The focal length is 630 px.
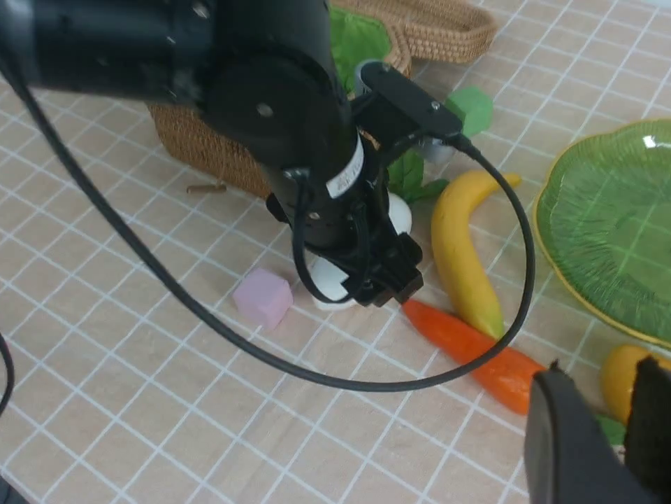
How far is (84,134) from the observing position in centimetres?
75.9

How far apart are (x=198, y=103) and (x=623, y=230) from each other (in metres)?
0.448

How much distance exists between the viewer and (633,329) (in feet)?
1.623

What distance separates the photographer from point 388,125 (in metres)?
0.387

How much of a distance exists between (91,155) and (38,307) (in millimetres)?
206

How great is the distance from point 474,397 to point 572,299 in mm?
127

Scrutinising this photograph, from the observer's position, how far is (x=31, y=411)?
0.543 metres

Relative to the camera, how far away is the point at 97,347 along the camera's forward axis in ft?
1.879

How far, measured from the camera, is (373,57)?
0.613 metres

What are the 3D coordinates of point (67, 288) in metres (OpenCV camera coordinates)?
(-0.258, 0.035, 0.620)

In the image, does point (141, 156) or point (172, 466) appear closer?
point (172, 466)

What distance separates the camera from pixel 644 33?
2.458 ft

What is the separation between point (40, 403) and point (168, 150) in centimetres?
30.0

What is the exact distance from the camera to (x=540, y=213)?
21.95 inches

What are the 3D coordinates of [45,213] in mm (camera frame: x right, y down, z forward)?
(-308, -41, 687)

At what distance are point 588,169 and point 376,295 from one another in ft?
0.993

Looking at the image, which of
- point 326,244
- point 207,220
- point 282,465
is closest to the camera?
point 326,244

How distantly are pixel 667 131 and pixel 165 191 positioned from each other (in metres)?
0.504

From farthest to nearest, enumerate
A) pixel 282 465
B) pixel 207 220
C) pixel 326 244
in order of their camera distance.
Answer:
pixel 207 220, pixel 282 465, pixel 326 244

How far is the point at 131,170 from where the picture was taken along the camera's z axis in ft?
2.336

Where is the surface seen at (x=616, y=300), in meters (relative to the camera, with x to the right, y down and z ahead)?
(0.237, 0.041, 0.532)

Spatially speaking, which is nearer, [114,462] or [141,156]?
[114,462]

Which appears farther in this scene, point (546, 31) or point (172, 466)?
point (546, 31)
